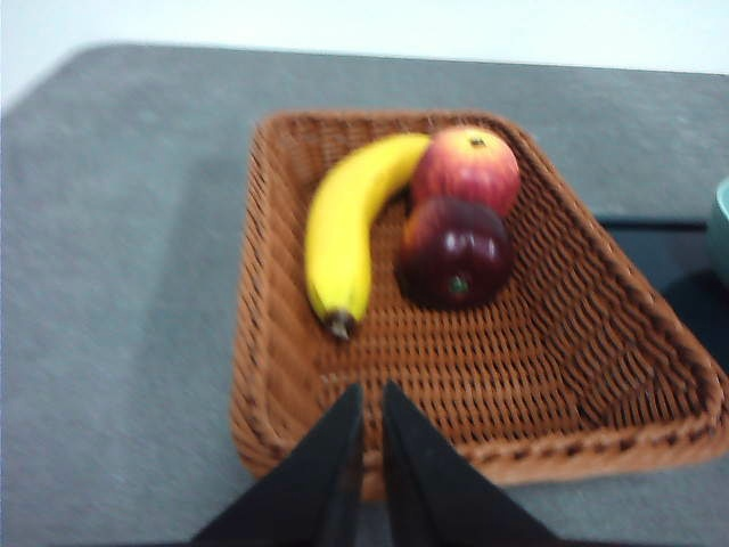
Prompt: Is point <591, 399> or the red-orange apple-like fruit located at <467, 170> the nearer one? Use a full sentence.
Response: Measured from the camera, the closer of point <591, 399> and the red-orange apple-like fruit located at <467, 170> is point <591, 399>.

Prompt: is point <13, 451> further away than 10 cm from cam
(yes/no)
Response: yes

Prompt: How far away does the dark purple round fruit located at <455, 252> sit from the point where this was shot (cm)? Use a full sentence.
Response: The dark purple round fruit located at <455, 252> sits 27.1 cm from the camera.

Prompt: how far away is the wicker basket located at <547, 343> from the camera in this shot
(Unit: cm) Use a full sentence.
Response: The wicker basket located at <547, 343> is at a depth of 28.6 cm.

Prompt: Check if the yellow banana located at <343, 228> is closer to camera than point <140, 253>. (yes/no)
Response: yes

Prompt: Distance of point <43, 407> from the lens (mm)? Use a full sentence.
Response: Point <43, 407> lies at roughly 245 mm from the camera.

